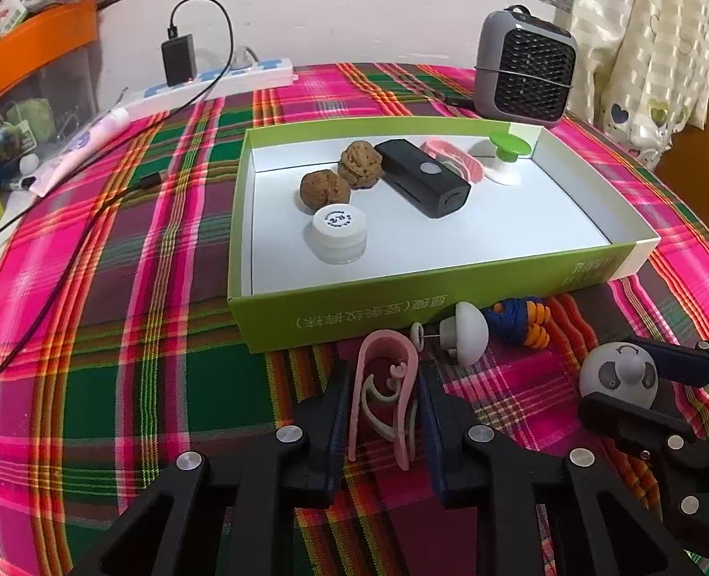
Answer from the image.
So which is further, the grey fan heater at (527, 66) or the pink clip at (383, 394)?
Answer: the grey fan heater
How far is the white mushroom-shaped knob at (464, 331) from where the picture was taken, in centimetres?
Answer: 11.7 centimetres
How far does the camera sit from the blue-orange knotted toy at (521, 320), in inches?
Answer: 5.0 inches
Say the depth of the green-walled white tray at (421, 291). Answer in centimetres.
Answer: 12.0 centimetres
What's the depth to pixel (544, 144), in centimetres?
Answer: 22.9 centimetres
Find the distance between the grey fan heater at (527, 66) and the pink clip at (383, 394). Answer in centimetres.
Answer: 33.3 centimetres
